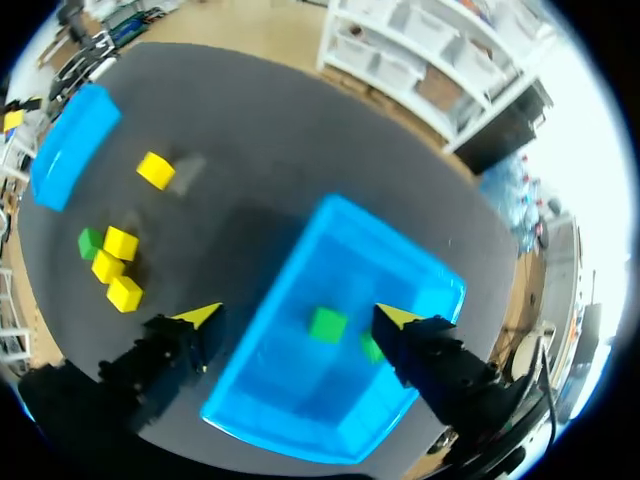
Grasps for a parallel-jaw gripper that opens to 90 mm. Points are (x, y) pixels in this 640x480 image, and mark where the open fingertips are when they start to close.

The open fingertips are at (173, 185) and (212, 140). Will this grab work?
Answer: No

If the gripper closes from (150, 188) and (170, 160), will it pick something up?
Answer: Yes

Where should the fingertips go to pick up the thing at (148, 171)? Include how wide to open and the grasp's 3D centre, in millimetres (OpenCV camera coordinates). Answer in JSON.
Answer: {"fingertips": [[144, 195], [175, 153]], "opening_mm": 67, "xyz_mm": [-188, -76, 213]}

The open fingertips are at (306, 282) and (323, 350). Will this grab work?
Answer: No

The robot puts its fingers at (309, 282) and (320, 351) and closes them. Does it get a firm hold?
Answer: No

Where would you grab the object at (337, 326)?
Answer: [[299, 311], [345, 329]]

